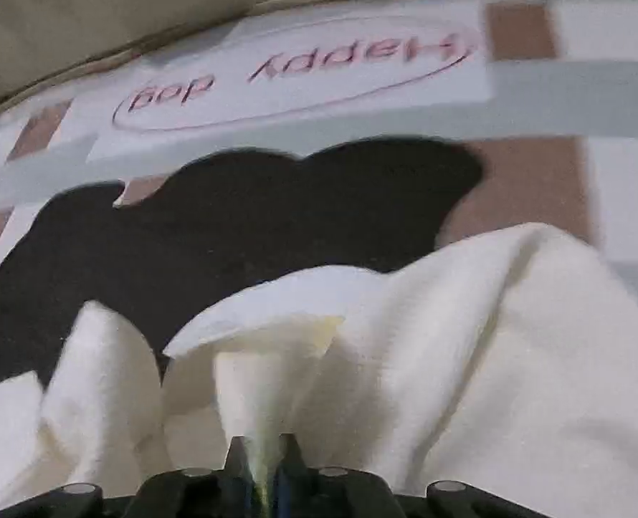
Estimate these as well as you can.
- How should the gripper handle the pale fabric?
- Pinch a raised fold gently and lift it slowly so the soft fabric doesn't slip or snag.
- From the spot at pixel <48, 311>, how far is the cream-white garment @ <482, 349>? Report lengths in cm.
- The distance is about 26.2 centimetres.
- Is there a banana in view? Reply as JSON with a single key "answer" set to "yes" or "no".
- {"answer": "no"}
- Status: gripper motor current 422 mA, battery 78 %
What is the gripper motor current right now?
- The gripper motor current is 422 mA.
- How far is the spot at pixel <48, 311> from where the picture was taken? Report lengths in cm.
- I'd estimate 30.3 centimetres.
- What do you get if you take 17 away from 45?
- Twenty-eight
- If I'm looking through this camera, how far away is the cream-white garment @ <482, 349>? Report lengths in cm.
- I'd say 15.7 centimetres.
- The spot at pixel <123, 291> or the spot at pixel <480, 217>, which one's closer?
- Should be the spot at pixel <480, 217>.
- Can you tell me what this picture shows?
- A black gripper is at a crumpled cream-white cloth lying on a printed surface with a dark shape, brown and white patches, and upside-down red lettering.
